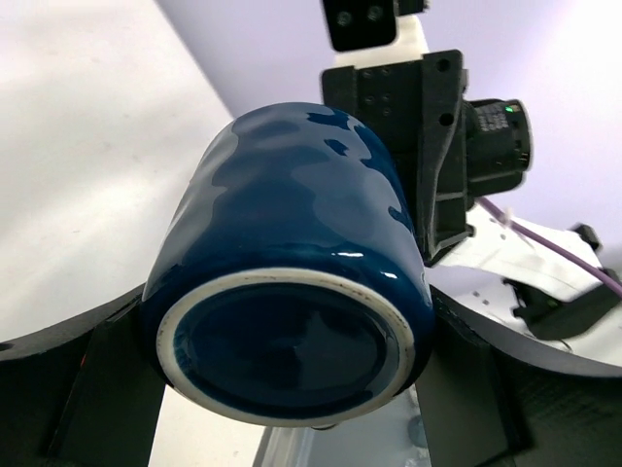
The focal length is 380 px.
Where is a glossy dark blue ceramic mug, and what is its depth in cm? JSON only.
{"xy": [288, 315], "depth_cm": 9.2}
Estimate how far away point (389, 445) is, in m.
0.815
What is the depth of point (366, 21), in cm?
21.6
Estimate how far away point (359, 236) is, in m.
0.089
